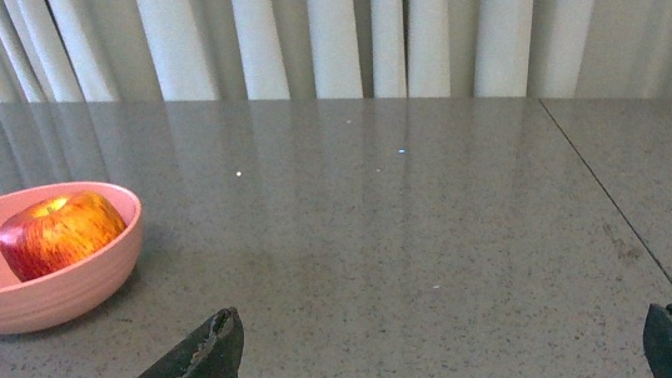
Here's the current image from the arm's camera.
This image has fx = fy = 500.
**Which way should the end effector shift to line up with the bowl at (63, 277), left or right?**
Should be left.

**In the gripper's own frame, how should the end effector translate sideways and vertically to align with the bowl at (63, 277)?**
Shift 7.7 in to the left and 4.3 in down.

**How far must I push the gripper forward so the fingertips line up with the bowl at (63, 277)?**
5.9 in.

